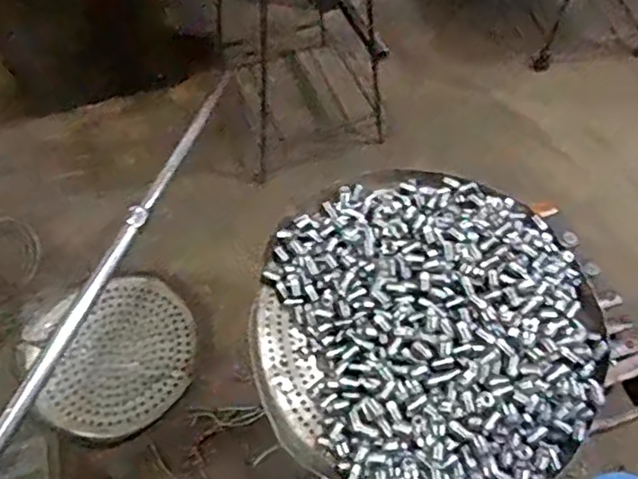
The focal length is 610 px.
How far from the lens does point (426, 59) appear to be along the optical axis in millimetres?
1765

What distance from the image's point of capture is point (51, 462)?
579 millimetres

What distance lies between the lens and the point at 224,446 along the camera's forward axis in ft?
4.274

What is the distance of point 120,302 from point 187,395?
0.296 m

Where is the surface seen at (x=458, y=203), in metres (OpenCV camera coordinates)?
(0.170, -0.043, 0.749)

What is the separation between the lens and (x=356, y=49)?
6.131 feet

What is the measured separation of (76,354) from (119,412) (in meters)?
0.176

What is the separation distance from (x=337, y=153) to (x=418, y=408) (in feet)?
4.041

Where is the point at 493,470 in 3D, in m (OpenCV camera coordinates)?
(0.168, 0.223, 0.590)

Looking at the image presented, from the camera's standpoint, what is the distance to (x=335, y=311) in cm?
67.4

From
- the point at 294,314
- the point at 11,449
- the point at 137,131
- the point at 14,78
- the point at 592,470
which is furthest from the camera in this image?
the point at 137,131

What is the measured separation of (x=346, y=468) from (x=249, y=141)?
121.6 cm

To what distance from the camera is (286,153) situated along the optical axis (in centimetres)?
172.5

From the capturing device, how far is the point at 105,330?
1.424 m

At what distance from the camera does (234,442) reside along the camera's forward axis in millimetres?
1315

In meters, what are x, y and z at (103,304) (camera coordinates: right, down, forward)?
(-0.510, 0.155, 1.441)

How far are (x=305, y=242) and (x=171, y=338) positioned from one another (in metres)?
0.800

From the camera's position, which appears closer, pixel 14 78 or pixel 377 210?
pixel 377 210

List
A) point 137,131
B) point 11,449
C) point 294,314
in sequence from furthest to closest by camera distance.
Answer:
point 137,131 > point 294,314 > point 11,449

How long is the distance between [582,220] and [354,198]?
98.8cm

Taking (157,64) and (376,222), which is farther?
(157,64)

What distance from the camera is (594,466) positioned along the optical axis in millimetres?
1305

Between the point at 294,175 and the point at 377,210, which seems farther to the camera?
the point at 294,175
